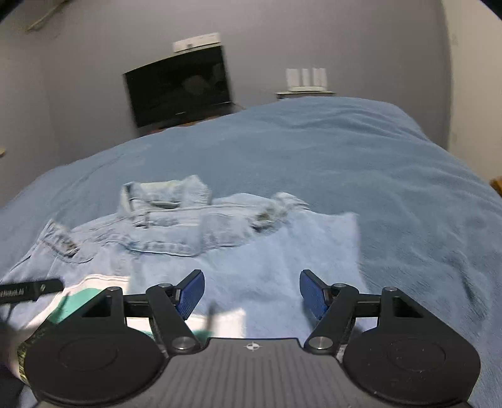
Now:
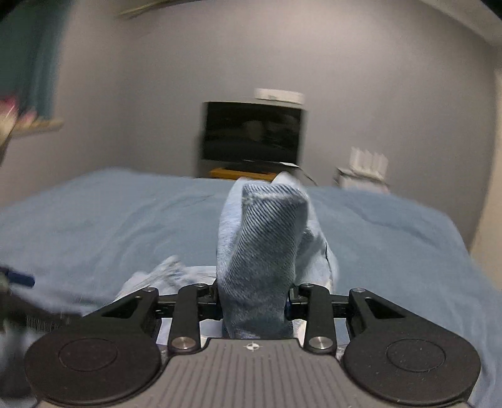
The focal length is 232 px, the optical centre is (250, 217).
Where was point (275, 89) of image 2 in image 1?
[191, 37]
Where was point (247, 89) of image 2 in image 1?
[161, 46]
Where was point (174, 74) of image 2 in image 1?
[89, 59]
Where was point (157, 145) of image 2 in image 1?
[94, 131]
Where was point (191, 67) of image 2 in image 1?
[103, 46]
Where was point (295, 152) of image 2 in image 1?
[226, 90]
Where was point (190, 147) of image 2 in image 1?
[123, 122]
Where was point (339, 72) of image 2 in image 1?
[253, 0]
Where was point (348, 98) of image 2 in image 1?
[270, 22]
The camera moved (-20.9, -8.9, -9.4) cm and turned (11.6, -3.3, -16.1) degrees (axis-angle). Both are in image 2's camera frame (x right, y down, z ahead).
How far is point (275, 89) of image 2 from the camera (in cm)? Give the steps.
In image 1: (191, 37)
Lens distortion: too large to triangulate
Estimated depth ≈ 158.9 cm
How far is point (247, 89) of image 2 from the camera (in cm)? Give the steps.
In image 1: (161, 46)
Lens distortion: too large to triangulate
Estimated depth ≈ 161.6 cm
